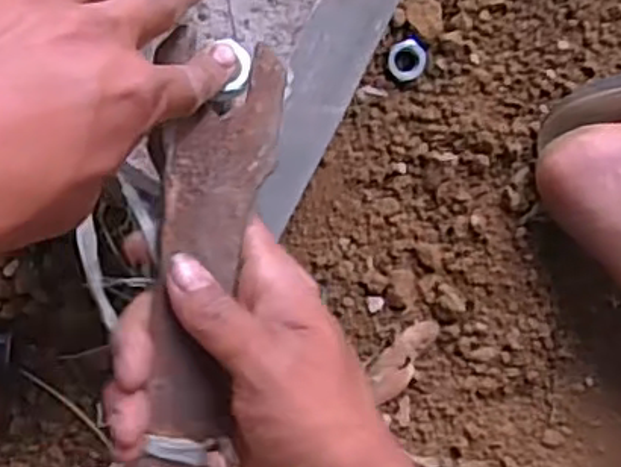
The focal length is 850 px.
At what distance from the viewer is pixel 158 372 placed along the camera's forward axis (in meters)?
0.352

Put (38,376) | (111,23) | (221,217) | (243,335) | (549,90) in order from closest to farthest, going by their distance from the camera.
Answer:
(111,23)
(243,335)
(221,217)
(38,376)
(549,90)

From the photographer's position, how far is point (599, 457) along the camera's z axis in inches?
21.25

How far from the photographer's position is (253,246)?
359 millimetres

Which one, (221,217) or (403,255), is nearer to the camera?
(221,217)

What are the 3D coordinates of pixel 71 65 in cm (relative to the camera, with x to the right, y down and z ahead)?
(-7.3, -5.2, 25.7)

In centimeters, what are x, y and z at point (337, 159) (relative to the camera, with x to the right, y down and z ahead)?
(1.6, -4.5, 51.6)

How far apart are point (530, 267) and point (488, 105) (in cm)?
10.8

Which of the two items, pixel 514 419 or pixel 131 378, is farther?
pixel 514 419

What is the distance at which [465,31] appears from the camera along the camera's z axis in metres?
0.548

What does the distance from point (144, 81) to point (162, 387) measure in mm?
138

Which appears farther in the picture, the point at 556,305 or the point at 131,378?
the point at 556,305

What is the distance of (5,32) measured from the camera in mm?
251

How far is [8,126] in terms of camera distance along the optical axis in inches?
9.35

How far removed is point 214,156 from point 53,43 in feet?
0.368

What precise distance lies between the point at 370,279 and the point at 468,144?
107mm

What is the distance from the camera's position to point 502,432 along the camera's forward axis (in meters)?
0.537

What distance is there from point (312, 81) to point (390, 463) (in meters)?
0.192

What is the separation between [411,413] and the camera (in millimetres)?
537

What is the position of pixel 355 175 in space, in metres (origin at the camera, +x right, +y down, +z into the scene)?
(0.028, -0.036, 0.524)

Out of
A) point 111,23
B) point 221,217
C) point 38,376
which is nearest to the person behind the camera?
point 111,23

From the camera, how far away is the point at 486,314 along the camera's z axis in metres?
0.539

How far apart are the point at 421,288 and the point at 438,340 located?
34 mm
